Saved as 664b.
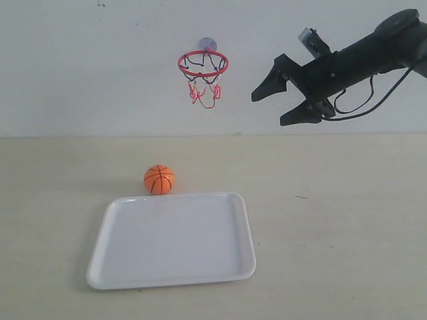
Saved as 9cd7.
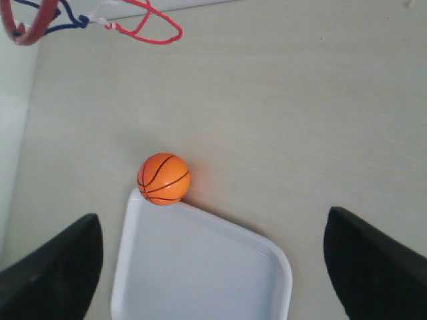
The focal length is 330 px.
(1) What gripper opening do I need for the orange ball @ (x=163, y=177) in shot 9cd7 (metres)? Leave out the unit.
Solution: 0.055
